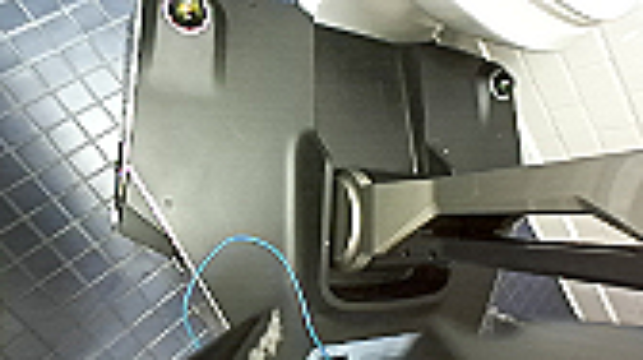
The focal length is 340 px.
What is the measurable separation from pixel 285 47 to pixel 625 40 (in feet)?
2.110

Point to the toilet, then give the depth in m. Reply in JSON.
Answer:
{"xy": [541, 21], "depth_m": 0.448}

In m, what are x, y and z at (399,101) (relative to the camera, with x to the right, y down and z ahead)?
(0.138, -0.147, 0.574)

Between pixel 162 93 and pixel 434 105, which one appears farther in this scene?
pixel 434 105

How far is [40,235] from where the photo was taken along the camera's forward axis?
22.17 inches

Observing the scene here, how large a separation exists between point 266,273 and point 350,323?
12.8 centimetres

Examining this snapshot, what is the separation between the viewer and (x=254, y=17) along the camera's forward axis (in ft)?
1.487

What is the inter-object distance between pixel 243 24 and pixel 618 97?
0.757m

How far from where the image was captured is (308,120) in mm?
456

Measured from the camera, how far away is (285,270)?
1.352ft

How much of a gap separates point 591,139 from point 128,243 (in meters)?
1.016

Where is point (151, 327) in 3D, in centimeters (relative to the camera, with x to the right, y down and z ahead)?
(-30.2, 25.1, 62.0)

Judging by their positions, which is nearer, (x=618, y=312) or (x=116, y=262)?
(x=116, y=262)

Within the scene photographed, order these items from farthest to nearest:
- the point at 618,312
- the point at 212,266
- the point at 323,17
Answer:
the point at 618,312
the point at 323,17
the point at 212,266

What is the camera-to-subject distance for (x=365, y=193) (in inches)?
14.30

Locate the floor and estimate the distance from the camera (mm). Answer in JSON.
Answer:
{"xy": [59, 143], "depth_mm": 583}

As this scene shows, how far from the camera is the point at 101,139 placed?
1.999 ft

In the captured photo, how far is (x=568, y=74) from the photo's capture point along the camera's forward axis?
29.25 inches

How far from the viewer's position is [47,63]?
58.5cm
